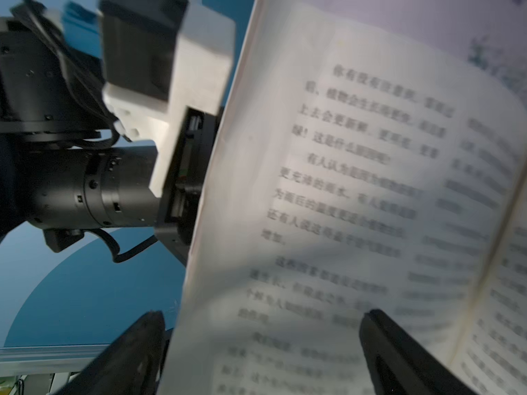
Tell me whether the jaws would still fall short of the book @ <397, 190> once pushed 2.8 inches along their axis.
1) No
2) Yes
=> 1) No
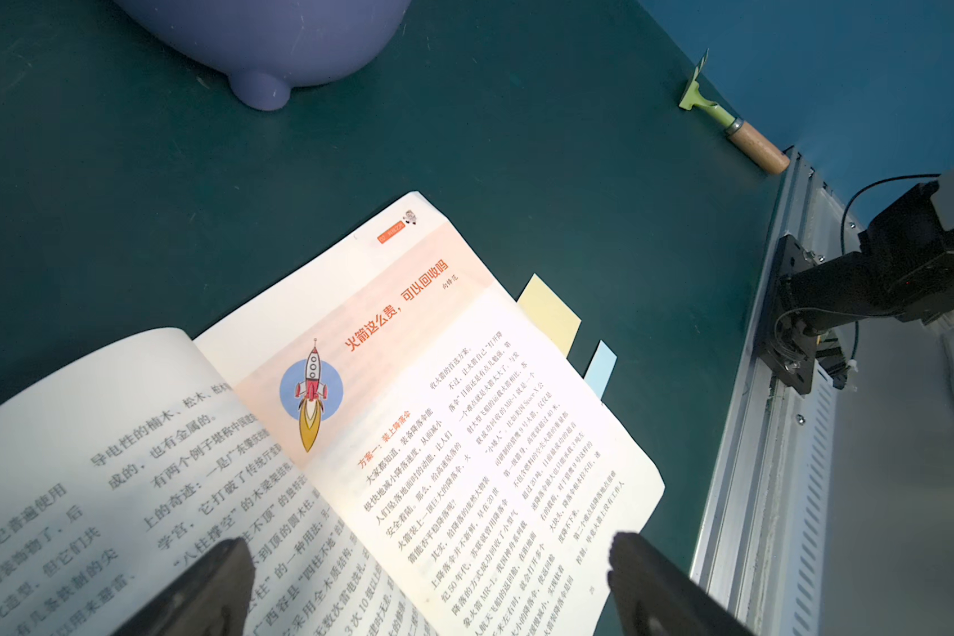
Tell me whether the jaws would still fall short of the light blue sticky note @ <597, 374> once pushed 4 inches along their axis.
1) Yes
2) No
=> 1) Yes
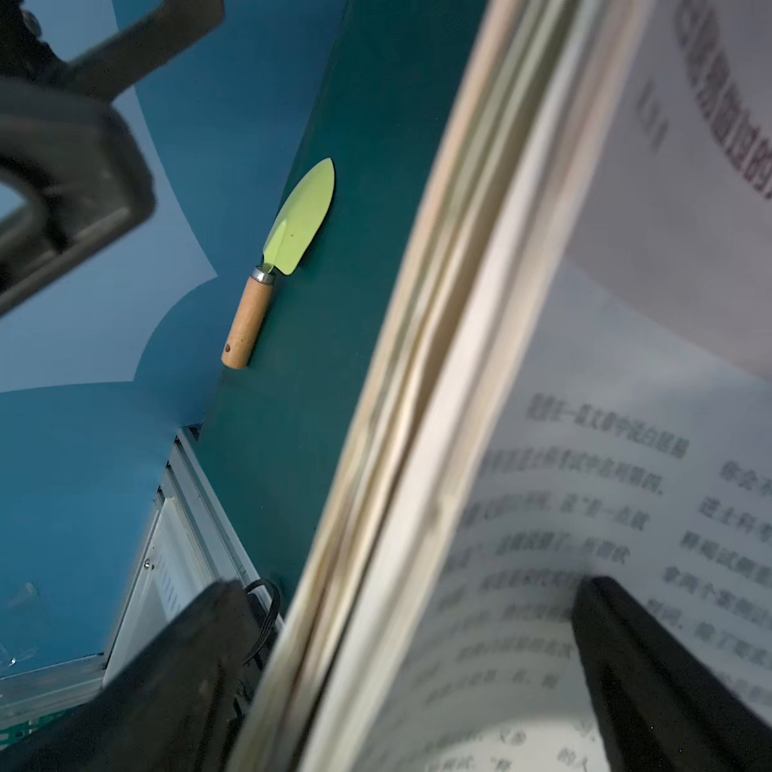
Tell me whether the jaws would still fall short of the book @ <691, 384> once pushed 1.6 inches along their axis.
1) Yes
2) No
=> 2) No
